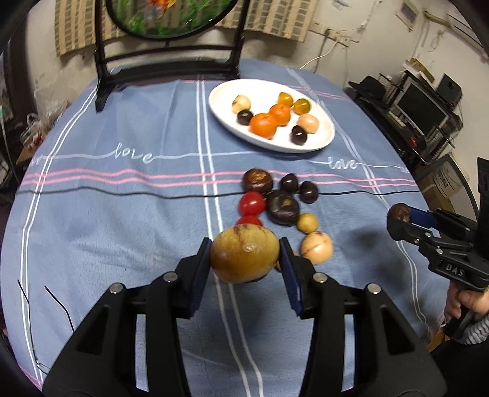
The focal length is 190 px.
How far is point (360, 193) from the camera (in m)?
0.283
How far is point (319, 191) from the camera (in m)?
0.274
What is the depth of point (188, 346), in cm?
13.0
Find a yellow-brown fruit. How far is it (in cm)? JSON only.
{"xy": [244, 257], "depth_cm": 9.8}
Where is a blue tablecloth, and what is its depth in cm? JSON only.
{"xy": [122, 213], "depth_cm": 19.2}
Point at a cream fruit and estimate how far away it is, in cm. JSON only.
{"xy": [316, 247], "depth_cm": 19.5}
